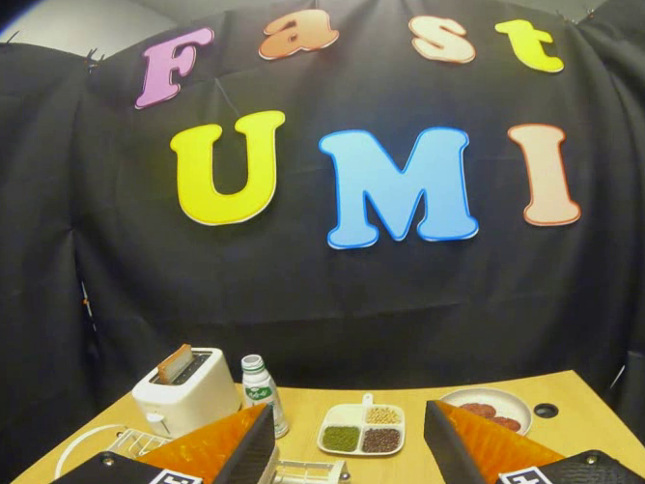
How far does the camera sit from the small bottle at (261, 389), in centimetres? About 45.8 centimetres.
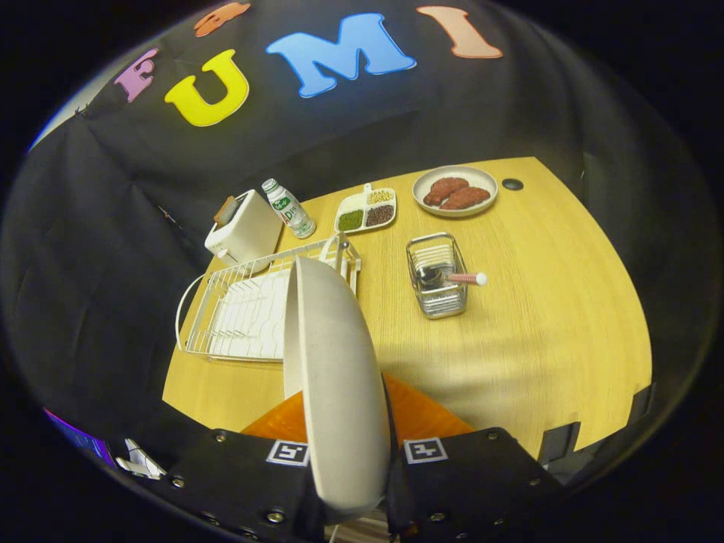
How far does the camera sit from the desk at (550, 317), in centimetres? About 29.0 centimetres.
